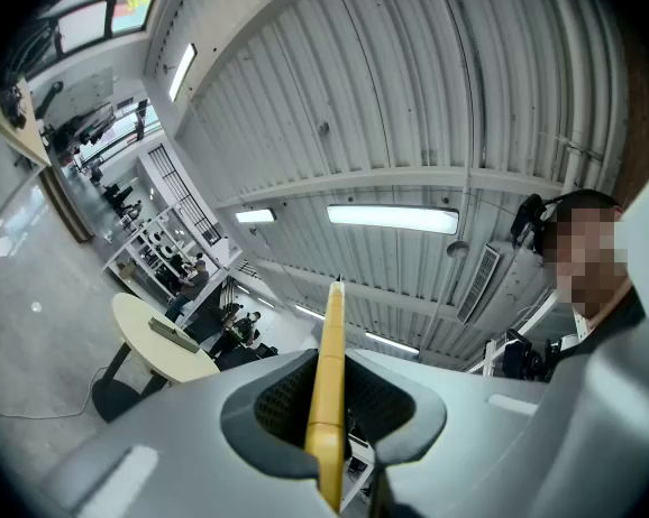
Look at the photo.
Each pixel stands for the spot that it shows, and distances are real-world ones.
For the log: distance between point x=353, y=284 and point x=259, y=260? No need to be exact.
Approximately 120 inches.
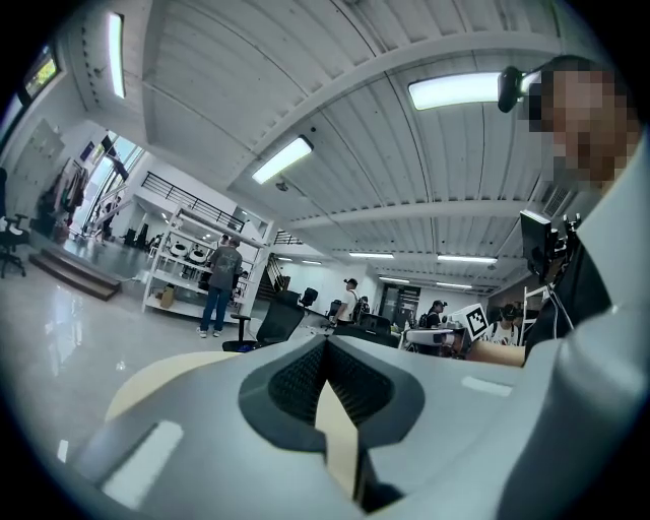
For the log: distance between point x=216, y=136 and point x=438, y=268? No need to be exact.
Approximately 251 inches.
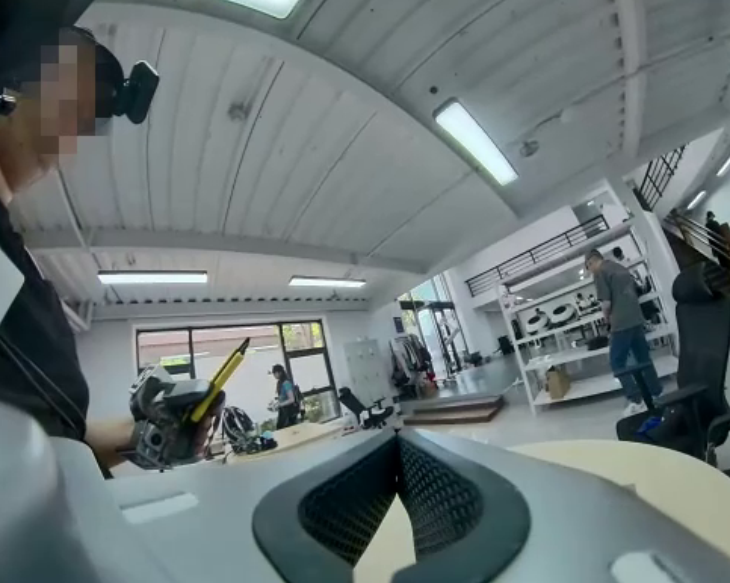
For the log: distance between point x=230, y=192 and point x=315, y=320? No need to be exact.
Approximately 142 inches.
